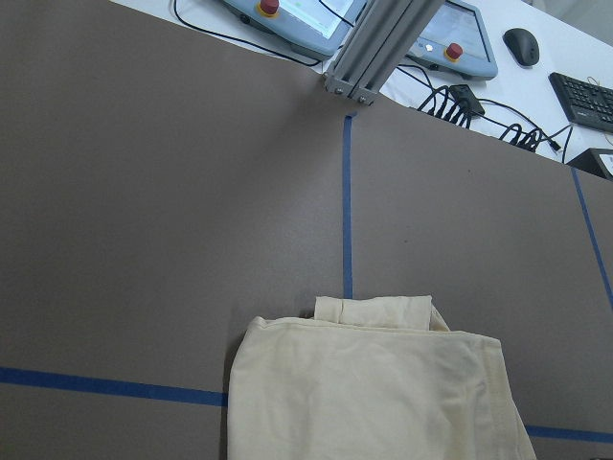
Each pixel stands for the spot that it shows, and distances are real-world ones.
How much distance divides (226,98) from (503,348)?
1.324 ft

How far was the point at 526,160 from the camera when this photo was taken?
0.655 metres

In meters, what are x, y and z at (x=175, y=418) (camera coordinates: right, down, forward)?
(-0.096, 0.136, 0.327)

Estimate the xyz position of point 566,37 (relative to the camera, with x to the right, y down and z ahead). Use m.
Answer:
(0.684, -0.513, 1.168)

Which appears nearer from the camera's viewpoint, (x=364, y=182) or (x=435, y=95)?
(x=364, y=182)

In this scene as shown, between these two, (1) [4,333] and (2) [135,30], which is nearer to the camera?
(1) [4,333]

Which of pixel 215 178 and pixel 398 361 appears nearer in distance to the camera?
pixel 398 361

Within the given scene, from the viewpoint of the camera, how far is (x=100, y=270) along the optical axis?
1.161ft

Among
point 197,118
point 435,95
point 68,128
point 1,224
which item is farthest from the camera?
point 435,95

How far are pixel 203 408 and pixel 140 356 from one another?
62 millimetres

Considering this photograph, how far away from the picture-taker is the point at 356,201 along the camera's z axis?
1.614 feet

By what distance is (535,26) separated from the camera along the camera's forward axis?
1125 mm

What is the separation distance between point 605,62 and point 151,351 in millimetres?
1364

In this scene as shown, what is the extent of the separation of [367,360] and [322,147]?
0.242 m

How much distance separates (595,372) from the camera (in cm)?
51.5

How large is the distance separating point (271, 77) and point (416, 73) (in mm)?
381

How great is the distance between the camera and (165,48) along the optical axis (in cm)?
48.5

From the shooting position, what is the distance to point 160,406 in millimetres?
327

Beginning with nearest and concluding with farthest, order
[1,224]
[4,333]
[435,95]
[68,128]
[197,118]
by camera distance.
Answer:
[4,333] < [1,224] < [68,128] < [197,118] < [435,95]

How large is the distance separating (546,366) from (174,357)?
39.7 cm

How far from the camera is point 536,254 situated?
0.569 m

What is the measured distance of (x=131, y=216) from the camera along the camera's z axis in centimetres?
38.5

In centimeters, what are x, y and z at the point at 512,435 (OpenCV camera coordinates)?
(19.2, 18.9, 41.4)
